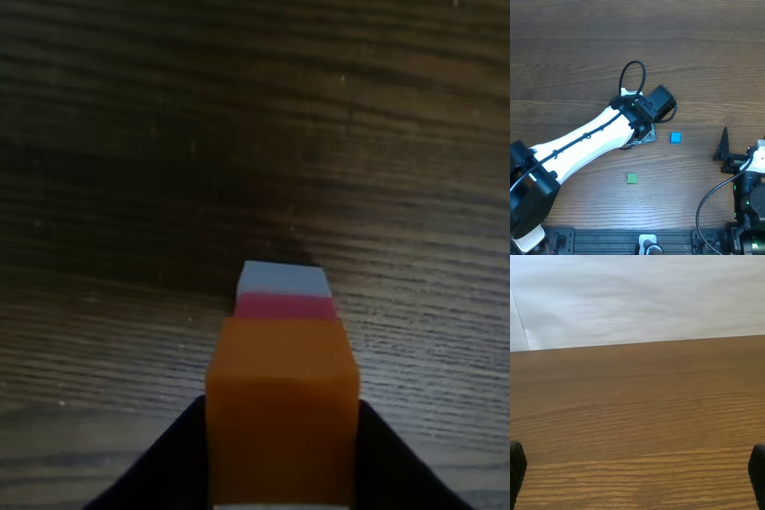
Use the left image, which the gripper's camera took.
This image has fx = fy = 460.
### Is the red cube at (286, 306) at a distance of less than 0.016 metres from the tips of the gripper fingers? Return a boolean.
False

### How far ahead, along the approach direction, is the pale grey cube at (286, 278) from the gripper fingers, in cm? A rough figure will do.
Close to 5 centimetres.

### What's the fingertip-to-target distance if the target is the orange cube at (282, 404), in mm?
Around 18 millimetres to the orange cube at (282, 404).

